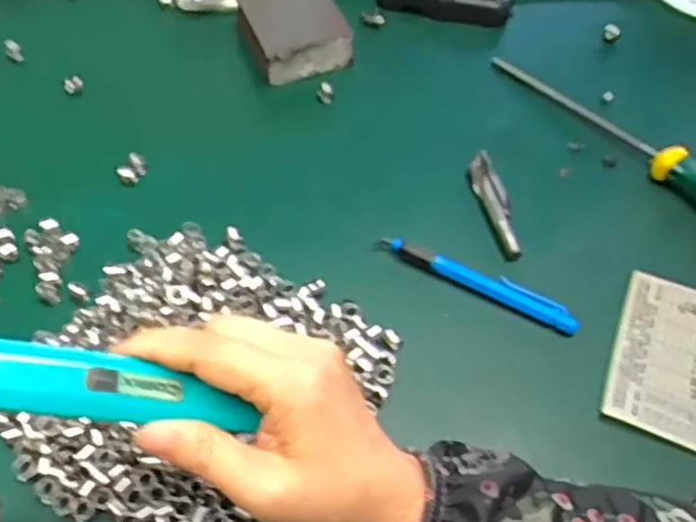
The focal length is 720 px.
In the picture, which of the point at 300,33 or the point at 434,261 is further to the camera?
the point at 300,33

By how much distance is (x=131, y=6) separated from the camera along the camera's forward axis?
602 millimetres

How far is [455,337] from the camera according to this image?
0.425 m

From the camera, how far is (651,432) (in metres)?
0.387

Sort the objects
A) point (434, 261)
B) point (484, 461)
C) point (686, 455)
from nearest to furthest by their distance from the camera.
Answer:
1. point (484, 461)
2. point (686, 455)
3. point (434, 261)

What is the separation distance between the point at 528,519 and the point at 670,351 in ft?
0.622

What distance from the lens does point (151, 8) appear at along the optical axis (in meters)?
0.599

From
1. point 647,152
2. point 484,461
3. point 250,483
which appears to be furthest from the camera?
point 647,152

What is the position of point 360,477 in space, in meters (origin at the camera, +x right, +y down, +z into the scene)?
(0.005, 0.081, 0.260)

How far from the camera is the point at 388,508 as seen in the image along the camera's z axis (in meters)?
0.264

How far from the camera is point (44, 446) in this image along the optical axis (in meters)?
0.341

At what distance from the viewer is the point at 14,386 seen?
23.4 centimetres

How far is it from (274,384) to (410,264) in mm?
203

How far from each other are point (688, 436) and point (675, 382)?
1.32 inches

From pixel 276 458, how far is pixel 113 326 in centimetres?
16.7

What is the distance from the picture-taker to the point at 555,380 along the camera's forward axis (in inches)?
15.91

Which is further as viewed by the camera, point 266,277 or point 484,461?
point 266,277

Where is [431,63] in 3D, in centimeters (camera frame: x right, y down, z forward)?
(6.3, -15.2, 58.3)

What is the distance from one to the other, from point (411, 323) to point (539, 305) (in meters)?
0.074

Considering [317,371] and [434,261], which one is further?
[434,261]

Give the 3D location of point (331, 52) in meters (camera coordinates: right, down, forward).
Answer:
(-0.014, -0.153, 0.550)

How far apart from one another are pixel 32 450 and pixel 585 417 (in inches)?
11.47

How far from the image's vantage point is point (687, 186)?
1.626ft
